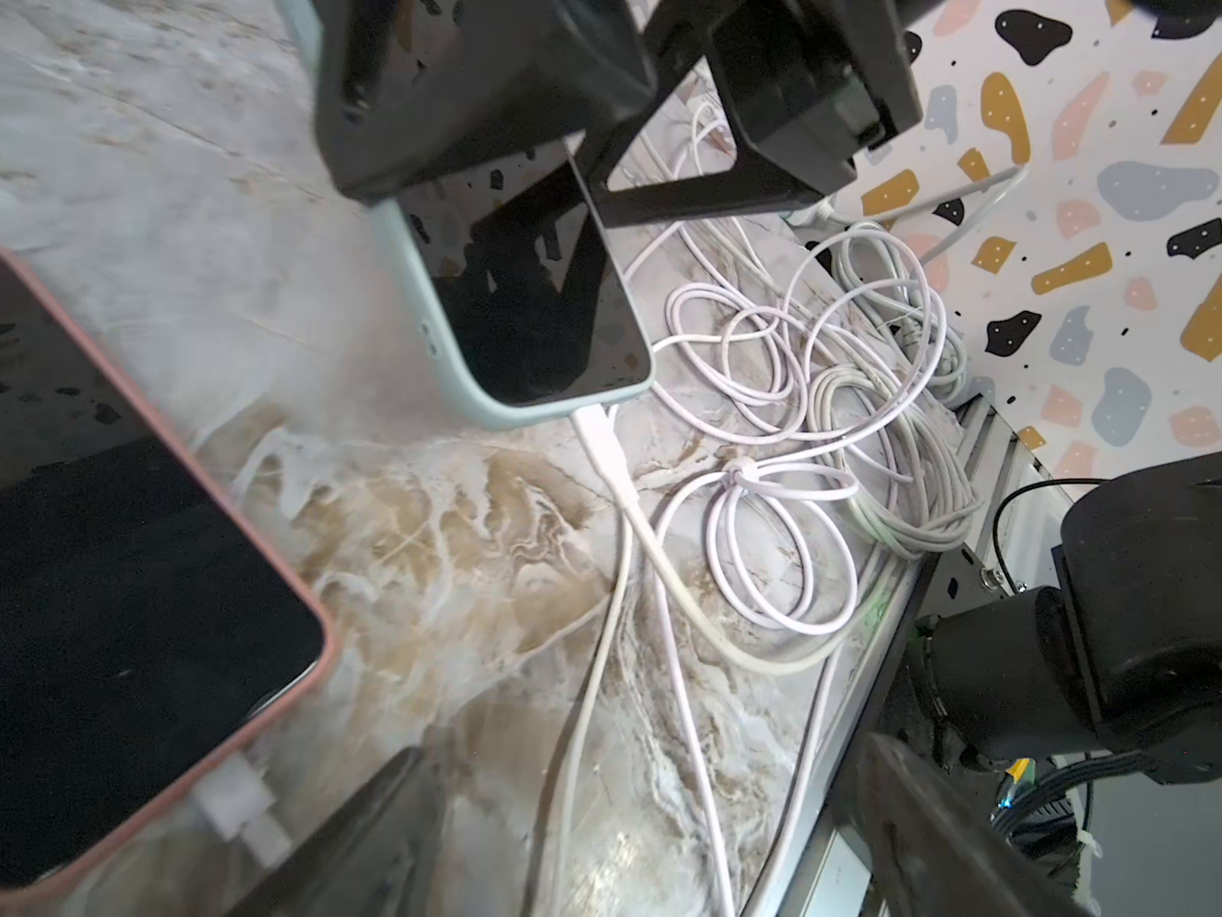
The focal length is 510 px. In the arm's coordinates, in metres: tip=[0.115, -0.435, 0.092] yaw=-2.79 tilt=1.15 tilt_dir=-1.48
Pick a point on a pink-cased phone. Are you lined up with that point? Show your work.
Pink-cased phone: pixel (57, 883)
Going straight down, the gripper lands at: (518, 801)
Offset right in the image ~ -0.092 m
Offset up in the image ~ -0.016 m
Image right, in the arm's axes = (cos(yaw), sin(yaw)) = (cos(-2.79), sin(-2.79)) = (-0.939, -0.344)
Image up, in the arm's axes = (-sin(yaw), cos(yaw)) = (0.344, -0.939)
Move = offset right * image right + offset up * image up = -0.092 * (-0.939, -0.344) + (-0.016) * (0.344, -0.939) = (0.081, 0.047) m
New position = tip + move = (0.115, -0.435) + (0.081, 0.047) = (0.196, -0.388) m
Length of the move = sqrt(0.081**2 + 0.047**2) = 0.094 m
Lined up (within 0.02 m)? 0.094 >= 0.02, so no
